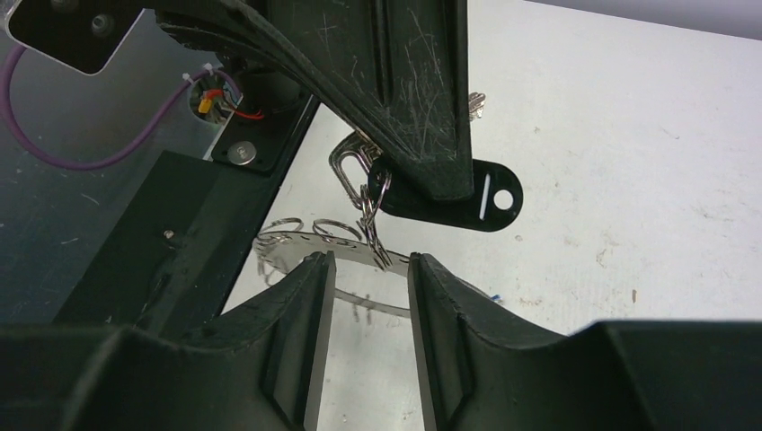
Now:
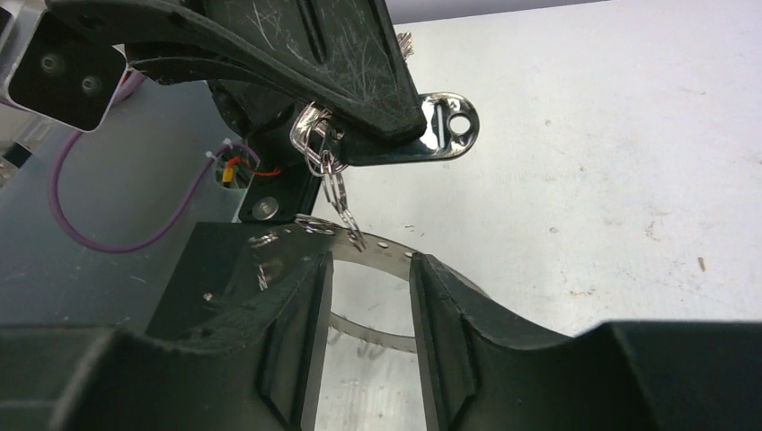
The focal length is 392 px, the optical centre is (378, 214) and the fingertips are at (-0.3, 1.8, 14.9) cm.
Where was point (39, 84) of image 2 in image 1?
[43, 18]
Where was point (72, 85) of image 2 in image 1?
[79, 20]
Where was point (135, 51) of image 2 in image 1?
[168, 15]
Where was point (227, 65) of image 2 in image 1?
[271, 60]
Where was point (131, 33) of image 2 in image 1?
[175, 6]
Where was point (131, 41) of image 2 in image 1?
[171, 11]
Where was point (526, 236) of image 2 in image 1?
[492, 238]
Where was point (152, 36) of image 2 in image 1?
[198, 14]
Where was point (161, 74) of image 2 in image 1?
[190, 41]
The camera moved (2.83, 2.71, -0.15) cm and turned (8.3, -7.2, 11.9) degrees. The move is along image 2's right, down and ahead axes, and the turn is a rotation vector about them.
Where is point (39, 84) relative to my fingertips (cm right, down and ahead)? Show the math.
Same point in image 1: (43, 18)
Lens distortion: small
With the camera's turn undone = (43, 18) rotated by (-8.3, 7.2, -11.9) degrees = (110, 156)
Disparity in y = 156 − 84 = 72 px
Pixels from centre = 156 − 214 = -58 px
Depth = (focal length × move down − pixels from centre × move ahead) ÷ disparity = (392 × 2.71 − (-58) × (-0.15)) ÷ 72 = (1062.32 − 8.7) ÷ 72 = 1053.62 ÷ 72 = 14.6 cm
Right of the camera ≈ -12.9 cm
Down from the camera ≈ -4.9 cm
Offset = (right, down, depth) − fingertips = (-12.9, -4.9, 14.6) − (-0.3, 1.8, 14.9) = (-12.6, -6.7, -0.3) cm
Between the fingers? no
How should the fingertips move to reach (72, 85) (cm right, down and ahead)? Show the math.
Same point in image 1: (79, 20)
Lens distortion: small
With the camera's turn undone = (79, 20) rotated by (-8.3, 7.2, -11.9) degrees = (138, 150)
Disparity in x = 138 − 72 = 66 px
Pixels from centre = 138 − 378 = -240 px
Depth = (focal length × move right − pixels from centre × move ahead) ÷ disparity = (392 × 2.83 − (-240) × (-0.15)) ÷ 66 = (1109.36 − 36) ÷ 66 = 1073.36 ÷ 66 = 16.3 cm
Right of the camera ≈ -13.0 cm
Down from the camera ≈ -5.4 cm
Offset = (right, down, depth) − fingertips = (-13.0, -5.4, 16.3) − (-0.3, 1.8, 14.9) = (-12.7, -7.2, 1.4) cm
Between the fingers? no
